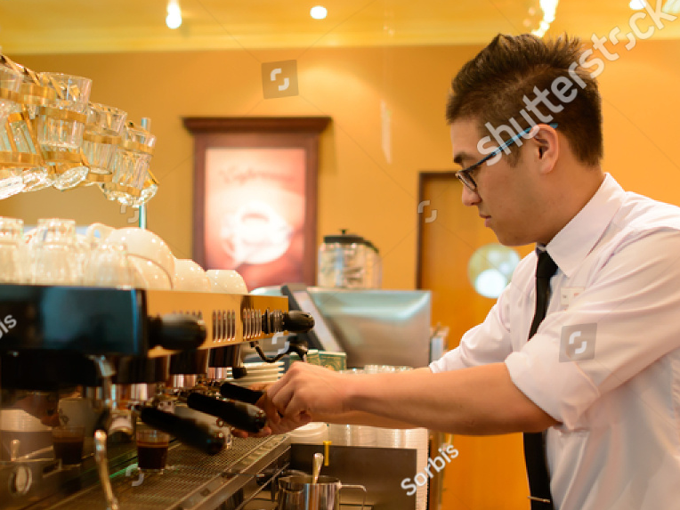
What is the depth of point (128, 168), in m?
1.908
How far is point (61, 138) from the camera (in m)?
1.629
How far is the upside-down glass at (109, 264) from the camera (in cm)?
123.4
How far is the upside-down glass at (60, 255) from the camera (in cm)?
124.2
